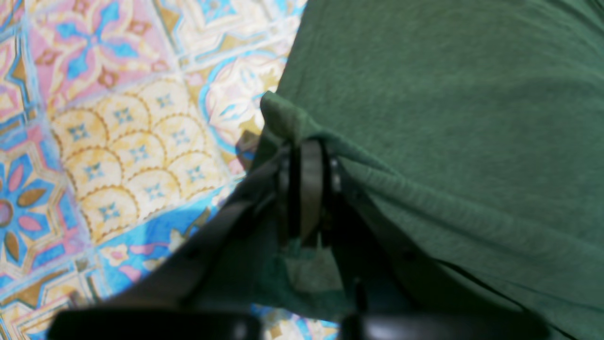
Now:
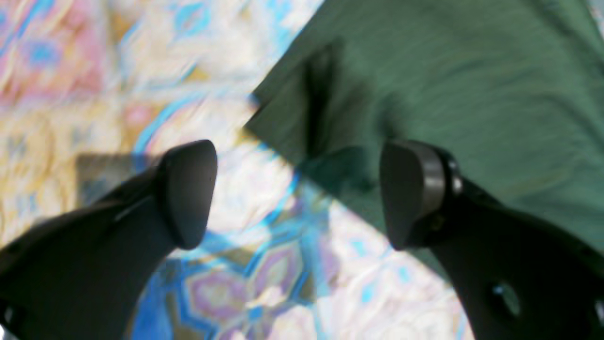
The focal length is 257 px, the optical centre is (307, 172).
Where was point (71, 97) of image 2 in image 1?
[152, 77]
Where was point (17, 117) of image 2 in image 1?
[121, 98]
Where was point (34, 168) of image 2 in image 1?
[139, 129]
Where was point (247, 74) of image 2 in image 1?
[262, 36]
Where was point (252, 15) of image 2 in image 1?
out of view
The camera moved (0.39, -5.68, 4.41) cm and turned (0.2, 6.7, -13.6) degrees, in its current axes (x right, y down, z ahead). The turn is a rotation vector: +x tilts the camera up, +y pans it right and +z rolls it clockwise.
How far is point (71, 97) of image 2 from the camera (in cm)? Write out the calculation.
Same point in image 1: (152, 77)
Lens distortion: small
Corrected for the turn = (152, 77) rotated by (-0.2, -6.7, 13.6) degrees = (138, 31)
Parallax in x = 138 − 71 = 67 px
Pixels from centre = 138 − 307 = -169 px
Depth = (focal length × move right − pixels from centre × move ahead) / parallax = (257 × 0.39 − (-169) × 4.41) / 67 = (100.23 − (-745.29)) / 67 = 845.52 / 67 = 12.6 cm
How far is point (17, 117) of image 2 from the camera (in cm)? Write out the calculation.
Same point in image 1: (121, 98)
Lens distortion: too large to triangulate
Estimated depth ≈ 12.0 cm
